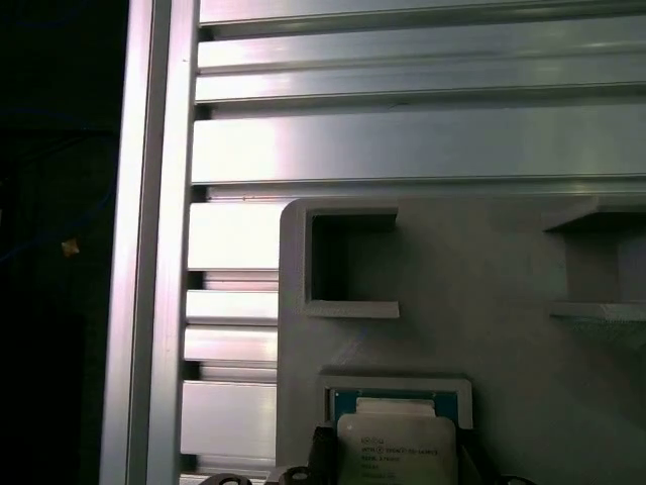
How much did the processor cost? I can't tell what it cost from a photo.
Does the spot at x=84, y=44 or the spot at x=336, y=50 sit farther from the camera? Tell me briefly. It's the spot at x=84, y=44.
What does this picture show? It shows a silvery computer processor at my gripper above a grey fixture with walled pockets, which sits on a grooved metal surface.
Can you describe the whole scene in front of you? I'm looking down at a grey fixture with raised, walled pockets, resting on a ridged, shiny metal surface. A computer processor with a silvery metal lid is at the bottom of the view, by the tips of my gripper and over a framed pocket with a teal part in it. To the left, past the edge of the metal surface, it is dark, with a thin blue cable and a small orange-brown scrap visible.
the depth at the spot at x=429, y=123? Tell me briefly. Close to 7 in.
How far off is the cpu at pixel x=396, y=449 from whoever took this picture? Tell me briefly. 5 in.
